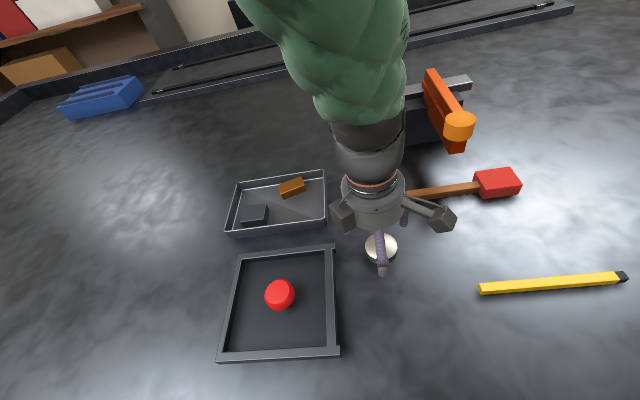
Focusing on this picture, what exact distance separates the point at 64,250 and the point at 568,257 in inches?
41.57

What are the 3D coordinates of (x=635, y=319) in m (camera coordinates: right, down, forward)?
(0.412, 0.156, 0.348)

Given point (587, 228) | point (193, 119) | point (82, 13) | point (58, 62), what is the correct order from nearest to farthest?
point (587, 228)
point (193, 119)
point (82, 13)
point (58, 62)

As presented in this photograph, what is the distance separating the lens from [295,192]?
24.11 inches

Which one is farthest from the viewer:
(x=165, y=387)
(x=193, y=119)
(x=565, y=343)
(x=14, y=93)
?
(x=14, y=93)

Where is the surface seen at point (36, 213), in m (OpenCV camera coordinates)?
(-0.853, 0.041, 0.800)

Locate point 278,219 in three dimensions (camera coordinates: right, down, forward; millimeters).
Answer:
(-91, 43, 582)

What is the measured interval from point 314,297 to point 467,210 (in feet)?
1.077

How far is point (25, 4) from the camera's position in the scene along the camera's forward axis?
6.268ft

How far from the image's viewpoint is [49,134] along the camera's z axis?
1200 millimetres

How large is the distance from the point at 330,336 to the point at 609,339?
1.175ft

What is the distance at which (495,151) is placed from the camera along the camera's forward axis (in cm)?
58.8

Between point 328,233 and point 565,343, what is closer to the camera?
point 565,343

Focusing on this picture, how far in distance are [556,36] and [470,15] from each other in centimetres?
31.4

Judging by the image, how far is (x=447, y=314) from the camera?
39.6cm

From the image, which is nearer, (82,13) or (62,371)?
(62,371)

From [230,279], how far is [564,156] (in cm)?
71.2

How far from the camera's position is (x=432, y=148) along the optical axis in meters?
0.635

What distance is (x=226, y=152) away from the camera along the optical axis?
0.807 metres

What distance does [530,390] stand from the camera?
32.4 centimetres

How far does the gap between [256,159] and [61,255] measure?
530 millimetres

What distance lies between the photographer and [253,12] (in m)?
0.104

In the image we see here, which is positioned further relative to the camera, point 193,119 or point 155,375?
point 193,119
